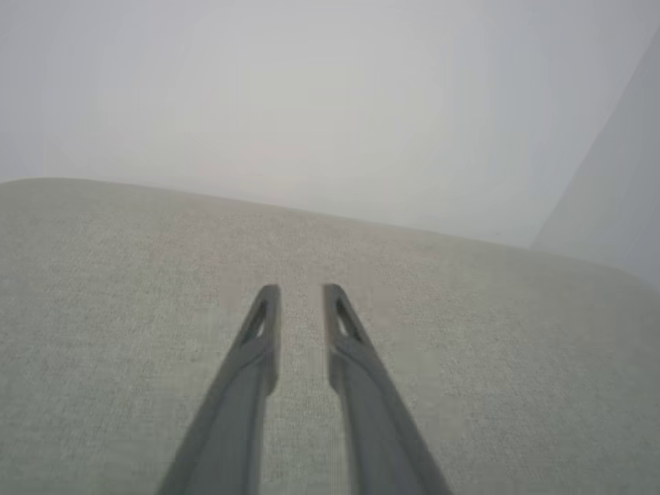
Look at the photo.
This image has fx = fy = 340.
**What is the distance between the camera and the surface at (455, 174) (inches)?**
28.3

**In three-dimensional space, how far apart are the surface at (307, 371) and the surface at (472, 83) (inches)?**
24.3

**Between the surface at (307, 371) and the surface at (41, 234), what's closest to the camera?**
surface at (307, 371)

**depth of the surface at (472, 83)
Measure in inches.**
24.7

